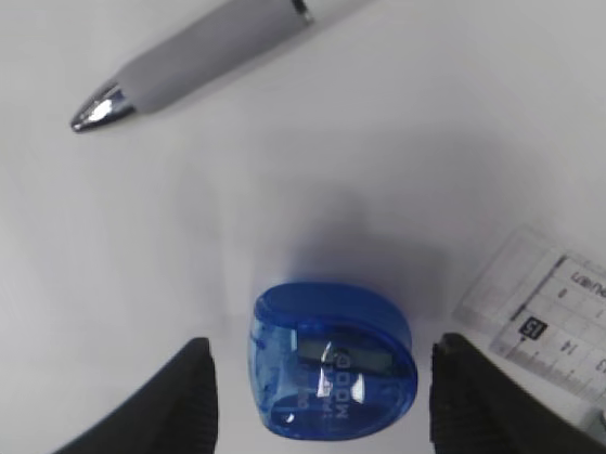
(1) Estimate depth: the white pen near [243, 29].
[1] 0.227 metres
[2] 0.102 metres
[3] 0.339 metres
[4] 0.153 metres
Solution: [2]
(2) Could a parallel gripper set to 0.02 metres close around the blue pencil sharpener near [332, 367]?
[1] Yes
[2] No
Solution: [2]
(3) Let me know the depth of the blue pencil sharpener near [332, 367].
[1] 0.052 metres
[2] 0.122 metres
[3] 0.079 metres
Solution: [2]
(4) What's the range from the camera to the ruler near [556, 313]?
[1] 0.077 metres
[2] 0.119 metres
[3] 0.049 metres
Solution: [2]
(5) Say how far the ruler near [556, 313] is from the white pen near [243, 29].
[1] 0.147 metres
[2] 0.090 metres
Solution: [2]
